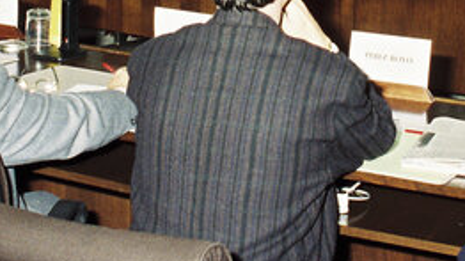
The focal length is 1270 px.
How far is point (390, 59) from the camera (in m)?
2.959
